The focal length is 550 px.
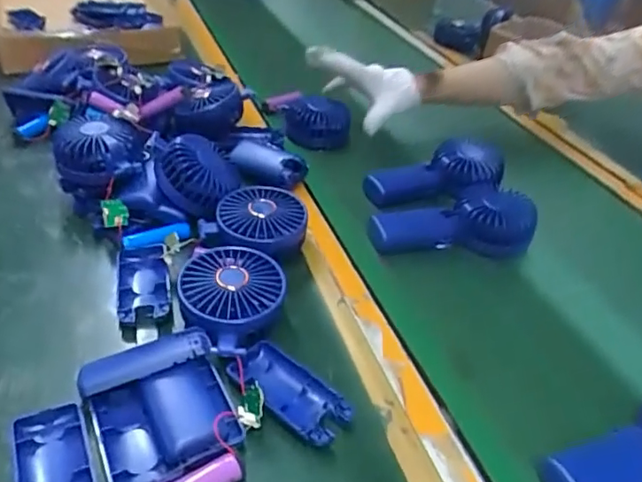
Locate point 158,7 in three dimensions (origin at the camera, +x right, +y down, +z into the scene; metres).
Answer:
(-0.345, -0.497, 1.160)

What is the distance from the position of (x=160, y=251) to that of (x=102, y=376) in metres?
0.160

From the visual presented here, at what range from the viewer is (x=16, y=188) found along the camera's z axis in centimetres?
59.4

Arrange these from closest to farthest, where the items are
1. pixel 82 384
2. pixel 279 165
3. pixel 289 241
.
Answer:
pixel 82 384, pixel 289 241, pixel 279 165

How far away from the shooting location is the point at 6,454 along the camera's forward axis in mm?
347

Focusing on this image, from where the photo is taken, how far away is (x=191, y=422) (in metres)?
0.389

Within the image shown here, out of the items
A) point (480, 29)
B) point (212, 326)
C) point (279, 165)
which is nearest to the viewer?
point (212, 326)

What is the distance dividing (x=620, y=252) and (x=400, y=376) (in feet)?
1.391

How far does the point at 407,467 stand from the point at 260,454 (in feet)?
0.335

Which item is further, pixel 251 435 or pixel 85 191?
pixel 85 191

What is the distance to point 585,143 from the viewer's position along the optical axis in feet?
3.011

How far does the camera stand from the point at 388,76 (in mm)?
745

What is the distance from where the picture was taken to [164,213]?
547 millimetres

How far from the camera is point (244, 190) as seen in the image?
558mm

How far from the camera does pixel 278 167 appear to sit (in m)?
0.624

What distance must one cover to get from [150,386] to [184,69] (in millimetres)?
530

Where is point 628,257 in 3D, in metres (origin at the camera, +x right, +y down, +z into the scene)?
(0.384, 0.021, 0.714)

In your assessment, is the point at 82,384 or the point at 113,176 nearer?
the point at 82,384

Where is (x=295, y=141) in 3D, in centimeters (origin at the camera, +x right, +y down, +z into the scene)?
(-3.4, -13.1, 72.8)

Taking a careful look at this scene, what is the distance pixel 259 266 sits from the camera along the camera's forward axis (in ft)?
1.549

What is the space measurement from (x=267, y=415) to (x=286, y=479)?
0.047m

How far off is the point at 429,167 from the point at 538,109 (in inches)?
9.96

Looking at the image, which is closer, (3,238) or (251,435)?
(251,435)
